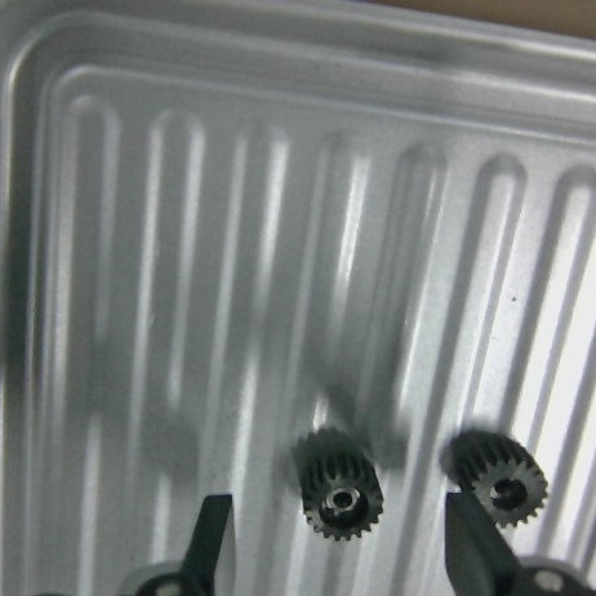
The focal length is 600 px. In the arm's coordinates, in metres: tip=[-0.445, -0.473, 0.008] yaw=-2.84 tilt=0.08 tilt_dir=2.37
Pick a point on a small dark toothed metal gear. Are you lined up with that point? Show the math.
Small dark toothed metal gear: pixel (339, 501)
Going straight down, the gripper lands at: (338, 525)
Error right in the picture ~ 0.001 m
Error up in the picture ~ 0.005 m
Picture right, in the arm's axes = (cos(yaw), sin(yaw)) = (cos(-2.84), sin(-2.84)) = (-0.955, -0.297)
Picture up, in the arm's axes = (-sin(yaw), cos(yaw)) = (0.297, -0.955)
Move = error right * picture right + error up * picture up = 0.001 * (-0.955, -0.297) + 0.005 * (0.297, -0.955) = (0.001, -0.005) m
Goal = tip + move = (-0.445, -0.473) + (0.001, -0.005) = (-0.444, -0.478) m
Distance to move = sqrt(0.001**2 + (-0.005)**2) = 0.005 m
Lined up (within 0.02 m)? 0.005 < 0.02, so yes
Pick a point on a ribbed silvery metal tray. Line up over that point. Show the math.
Ribbed silvery metal tray: pixel (9, 324)
Going straight down, the gripper lands at: (338, 525)
Error right in the picture ~ -0.083 m
Error up in the picture ~ 0.056 m
Picture right, in the arm's axes = (cos(yaw), sin(yaw)) = (cos(-2.84), sin(-2.84)) = (-0.955, -0.297)
Picture up, in the arm's axes = (-sin(yaw), cos(yaw)) = (0.297, -0.955)
Move = error right * picture right + error up * picture up = -0.083 * (-0.955, -0.297) + 0.056 * (0.297, -0.955) = (0.096, -0.029) m
Goal = tip + move = (-0.445, -0.473) + (0.096, -0.029) = (-0.349, -0.502) m
Distance to move = sqrt(0.096**2 + (-0.029)**2) = 0.100 m
Lined up to begin with (within 0.02 m)? 0.100 >= 0.02, so no
